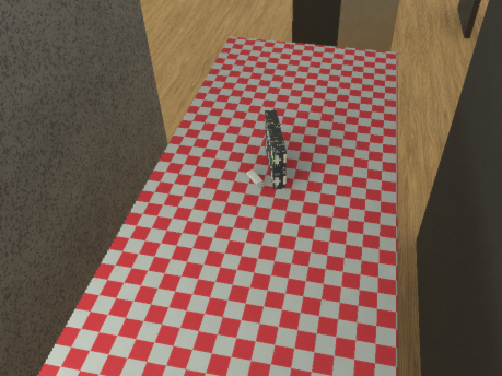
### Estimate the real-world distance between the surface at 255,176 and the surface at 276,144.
10.8 centimeters.

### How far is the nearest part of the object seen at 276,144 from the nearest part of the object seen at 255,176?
1.5 centimeters.

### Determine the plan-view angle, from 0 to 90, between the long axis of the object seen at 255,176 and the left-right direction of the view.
59 deg.

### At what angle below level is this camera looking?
45 deg.

